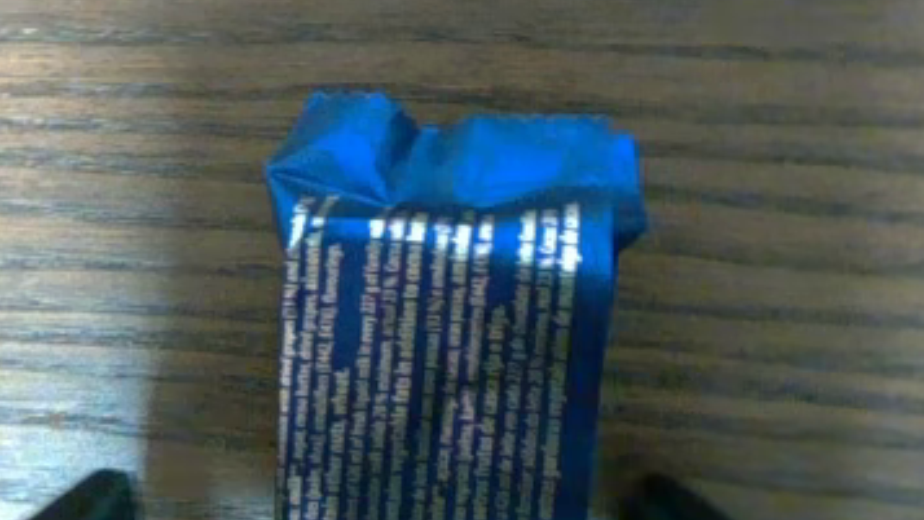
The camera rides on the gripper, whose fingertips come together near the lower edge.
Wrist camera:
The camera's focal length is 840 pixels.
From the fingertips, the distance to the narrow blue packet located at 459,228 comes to 3.7 centimeters.
